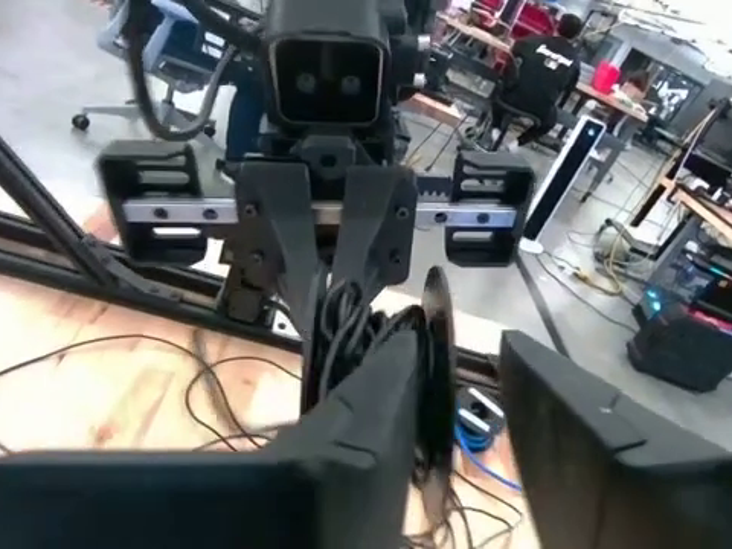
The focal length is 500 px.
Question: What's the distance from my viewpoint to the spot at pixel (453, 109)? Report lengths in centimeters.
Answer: 198.2 cm

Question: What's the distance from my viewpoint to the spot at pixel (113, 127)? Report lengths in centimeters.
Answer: 261.0 cm

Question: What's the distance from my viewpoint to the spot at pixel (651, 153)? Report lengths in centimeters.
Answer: 479.2 cm

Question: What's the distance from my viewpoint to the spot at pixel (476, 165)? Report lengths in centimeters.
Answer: 21.1 cm

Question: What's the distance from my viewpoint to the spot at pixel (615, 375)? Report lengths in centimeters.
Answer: 240.0 cm

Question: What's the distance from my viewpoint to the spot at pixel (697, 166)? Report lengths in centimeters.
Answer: 316.5 cm

